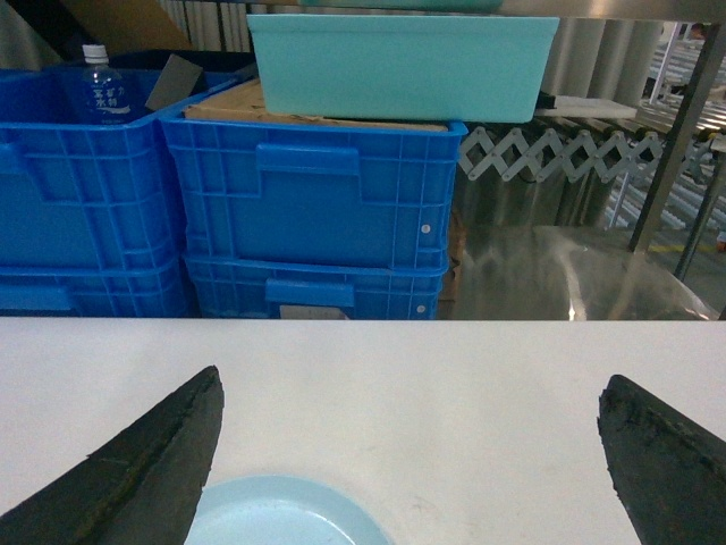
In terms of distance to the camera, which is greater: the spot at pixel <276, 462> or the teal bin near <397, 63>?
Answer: The teal bin near <397, 63>.
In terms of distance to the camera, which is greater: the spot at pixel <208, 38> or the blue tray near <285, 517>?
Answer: The spot at pixel <208, 38>.
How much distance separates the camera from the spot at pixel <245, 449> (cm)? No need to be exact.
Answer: 37cm.
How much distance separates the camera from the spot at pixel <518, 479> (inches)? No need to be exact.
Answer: 14in.
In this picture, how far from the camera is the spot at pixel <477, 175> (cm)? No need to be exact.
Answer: 123cm.
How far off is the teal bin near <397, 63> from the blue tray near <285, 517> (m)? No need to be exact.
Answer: 0.44m.
